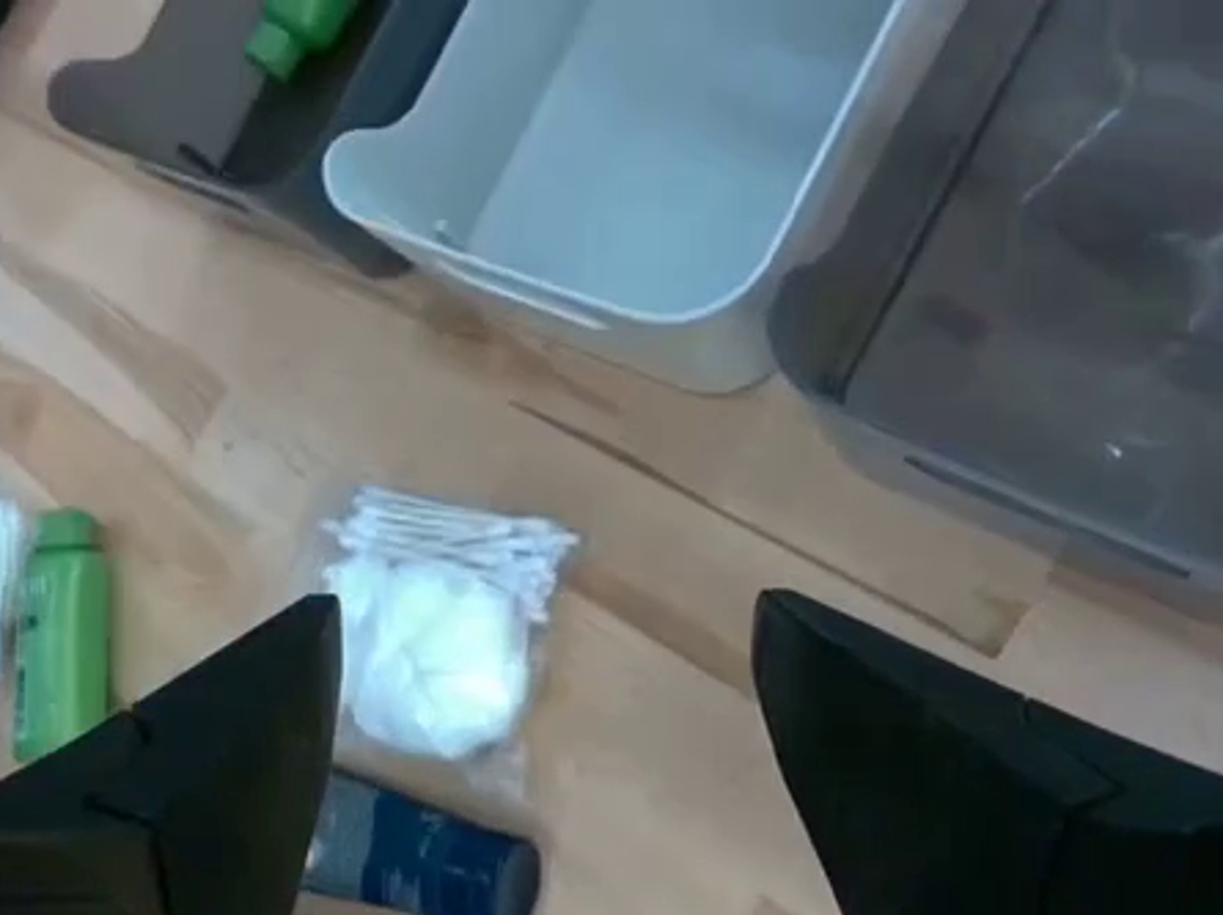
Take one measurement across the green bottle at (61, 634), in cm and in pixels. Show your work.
Physical size ≈ 3.2 cm
Opposite edges: (20, 634), (108, 634)
Size in pixels = 108 − 20 = 88 px
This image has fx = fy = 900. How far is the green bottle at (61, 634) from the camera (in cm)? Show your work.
Depth = focal length × physical size / size in pixels = 900 × 3.2 / 88 = 32.7 cm
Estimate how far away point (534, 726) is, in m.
0.284
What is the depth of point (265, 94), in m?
0.388
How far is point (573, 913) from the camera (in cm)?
26.6
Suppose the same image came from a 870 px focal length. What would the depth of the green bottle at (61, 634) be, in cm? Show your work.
Depth = focal length × physical size / size in pixels = 870 × 3.2 / 88 = 31.6 cm
